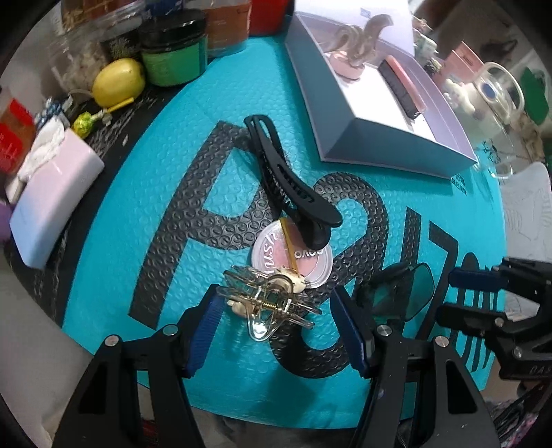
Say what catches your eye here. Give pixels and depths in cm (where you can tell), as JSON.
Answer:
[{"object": "lemon", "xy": [119, 81]}, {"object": "long black hair clip", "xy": [290, 179], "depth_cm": 14.3}, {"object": "green-labelled tub", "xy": [173, 59]}, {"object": "glass mug", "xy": [500, 90]}, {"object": "round pink compact", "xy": [293, 258], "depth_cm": 13.8}, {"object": "white case", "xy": [55, 196]}]

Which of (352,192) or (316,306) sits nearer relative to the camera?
(316,306)

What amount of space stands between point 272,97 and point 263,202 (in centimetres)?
11.8

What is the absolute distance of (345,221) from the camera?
6.53 inches

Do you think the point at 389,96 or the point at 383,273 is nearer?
the point at 383,273

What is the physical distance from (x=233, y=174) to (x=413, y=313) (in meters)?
0.166

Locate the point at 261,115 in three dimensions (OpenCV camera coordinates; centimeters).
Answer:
(-1.1, -9.0, 14.5)

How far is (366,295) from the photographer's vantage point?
0.145m

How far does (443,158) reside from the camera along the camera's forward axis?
0.552ft

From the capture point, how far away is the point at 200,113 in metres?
0.164

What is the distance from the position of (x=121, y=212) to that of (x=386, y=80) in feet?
1.280

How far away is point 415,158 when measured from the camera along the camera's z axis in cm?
17.3

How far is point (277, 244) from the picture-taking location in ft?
0.451

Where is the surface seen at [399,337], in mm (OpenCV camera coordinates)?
(49, 41, 66)

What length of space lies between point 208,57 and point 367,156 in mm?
221

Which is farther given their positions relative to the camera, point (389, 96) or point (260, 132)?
point (389, 96)

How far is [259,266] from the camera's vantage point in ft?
0.433

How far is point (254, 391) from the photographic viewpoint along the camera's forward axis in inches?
4.75
